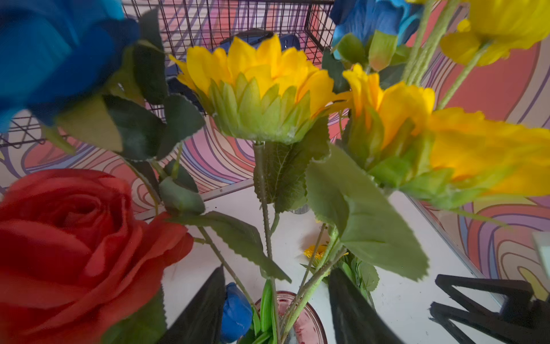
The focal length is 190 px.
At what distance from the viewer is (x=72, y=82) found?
6.1 centimetres

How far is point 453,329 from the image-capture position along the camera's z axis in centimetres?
20.5

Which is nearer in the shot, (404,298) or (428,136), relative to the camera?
(428,136)

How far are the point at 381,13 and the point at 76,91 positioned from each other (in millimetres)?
159

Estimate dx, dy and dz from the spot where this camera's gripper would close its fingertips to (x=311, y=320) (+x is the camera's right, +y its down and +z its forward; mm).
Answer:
(41, 117, 132)

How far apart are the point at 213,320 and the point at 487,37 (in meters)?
0.200

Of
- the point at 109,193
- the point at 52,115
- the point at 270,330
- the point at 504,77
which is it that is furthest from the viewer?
the point at 504,77

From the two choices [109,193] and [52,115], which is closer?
[52,115]

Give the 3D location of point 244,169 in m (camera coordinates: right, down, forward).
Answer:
(-0.092, 0.001, 0.552)

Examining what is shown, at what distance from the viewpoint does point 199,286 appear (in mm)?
410

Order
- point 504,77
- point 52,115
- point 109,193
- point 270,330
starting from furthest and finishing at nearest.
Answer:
1. point 504,77
2. point 270,330
3. point 109,193
4. point 52,115

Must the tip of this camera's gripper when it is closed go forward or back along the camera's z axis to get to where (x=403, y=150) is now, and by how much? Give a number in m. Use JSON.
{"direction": "back", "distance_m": 0.024}

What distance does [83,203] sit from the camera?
0.288ft

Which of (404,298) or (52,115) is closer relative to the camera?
(52,115)

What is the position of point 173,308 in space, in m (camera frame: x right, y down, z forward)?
(-0.206, 0.260, 0.384)

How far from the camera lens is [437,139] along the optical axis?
65 millimetres

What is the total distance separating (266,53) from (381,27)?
0.090 metres

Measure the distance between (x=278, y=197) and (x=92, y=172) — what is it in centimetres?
10.7

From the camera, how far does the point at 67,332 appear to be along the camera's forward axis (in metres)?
0.069

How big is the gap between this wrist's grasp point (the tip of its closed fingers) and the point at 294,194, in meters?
0.054

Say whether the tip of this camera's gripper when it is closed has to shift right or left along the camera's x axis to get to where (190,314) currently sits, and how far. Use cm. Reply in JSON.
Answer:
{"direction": "left", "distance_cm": 2.9}

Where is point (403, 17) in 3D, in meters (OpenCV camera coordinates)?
(0.078, -0.087, 0.118)

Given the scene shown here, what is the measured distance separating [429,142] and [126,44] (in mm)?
113

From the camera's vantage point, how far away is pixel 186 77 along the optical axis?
0.299 ft

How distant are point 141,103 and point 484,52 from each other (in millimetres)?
200

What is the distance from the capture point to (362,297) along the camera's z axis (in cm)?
7.3

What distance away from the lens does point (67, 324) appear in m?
0.069
